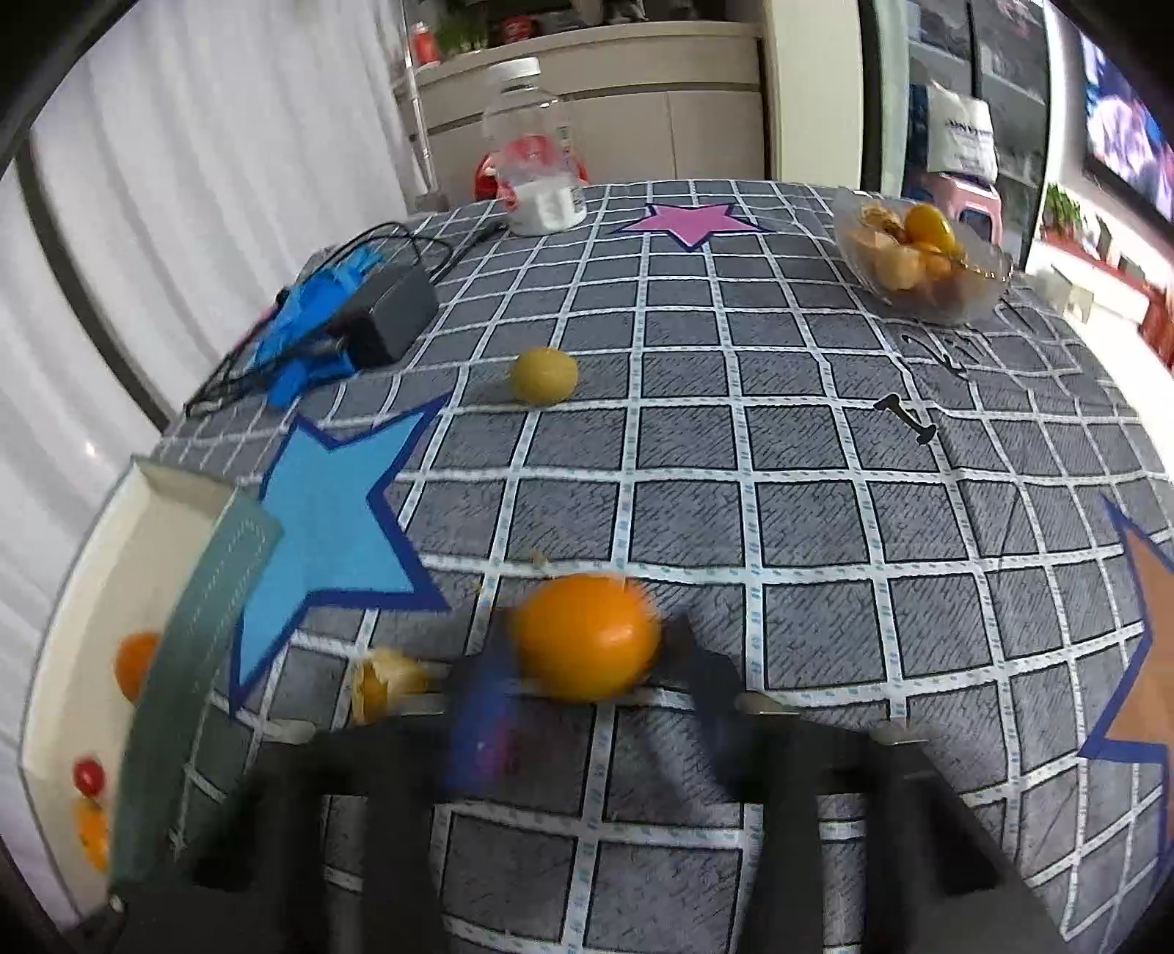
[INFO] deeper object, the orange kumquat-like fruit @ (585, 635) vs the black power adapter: the black power adapter
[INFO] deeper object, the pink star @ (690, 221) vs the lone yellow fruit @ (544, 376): the pink star
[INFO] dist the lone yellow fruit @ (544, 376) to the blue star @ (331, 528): 4 in
